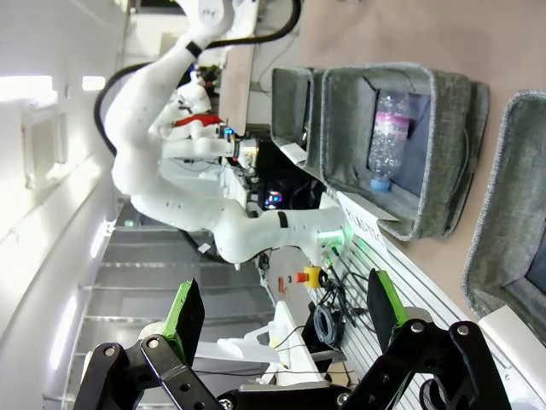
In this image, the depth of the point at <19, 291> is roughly 1.8 meters.
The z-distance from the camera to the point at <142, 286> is 3.7 meters.
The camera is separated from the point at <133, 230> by 4.6 meters.
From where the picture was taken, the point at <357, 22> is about 0.6 meters away.
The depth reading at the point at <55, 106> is 2.4 meters.
